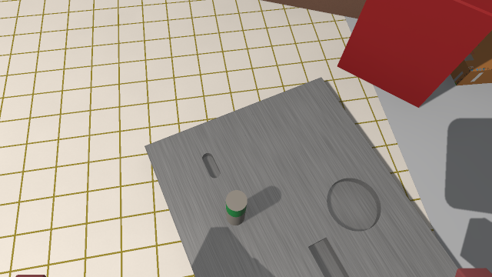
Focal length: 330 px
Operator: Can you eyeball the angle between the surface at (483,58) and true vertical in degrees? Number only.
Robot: 90
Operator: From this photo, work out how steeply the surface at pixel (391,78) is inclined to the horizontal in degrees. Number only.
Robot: 90
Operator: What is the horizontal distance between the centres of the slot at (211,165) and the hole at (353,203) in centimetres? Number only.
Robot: 7.9
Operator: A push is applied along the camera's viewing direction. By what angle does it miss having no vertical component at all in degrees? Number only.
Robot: 63
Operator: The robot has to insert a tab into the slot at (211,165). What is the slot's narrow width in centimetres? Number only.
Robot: 0.6
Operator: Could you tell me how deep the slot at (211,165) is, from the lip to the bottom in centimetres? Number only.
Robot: 0.4
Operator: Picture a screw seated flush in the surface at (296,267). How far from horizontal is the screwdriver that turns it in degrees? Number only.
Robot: 90
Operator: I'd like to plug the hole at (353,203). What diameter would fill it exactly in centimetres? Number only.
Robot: 2.9
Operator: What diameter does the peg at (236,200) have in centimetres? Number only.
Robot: 0.9
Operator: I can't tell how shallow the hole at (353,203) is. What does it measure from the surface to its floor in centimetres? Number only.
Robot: 0.5
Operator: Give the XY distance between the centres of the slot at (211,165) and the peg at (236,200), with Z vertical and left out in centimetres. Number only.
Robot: 3.1
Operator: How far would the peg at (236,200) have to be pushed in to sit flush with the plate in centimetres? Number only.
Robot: 2.8
